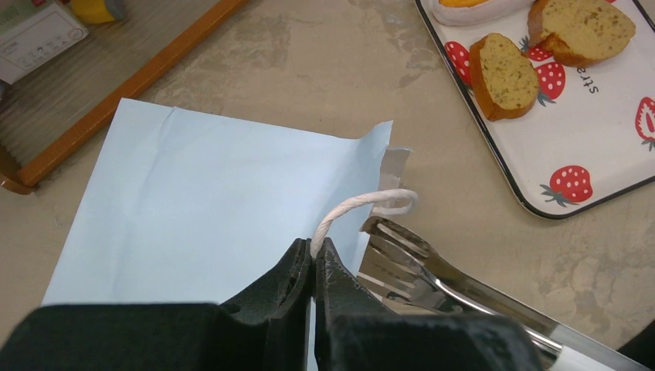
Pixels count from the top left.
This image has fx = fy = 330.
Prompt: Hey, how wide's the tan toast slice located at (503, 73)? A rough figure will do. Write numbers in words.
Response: three inches

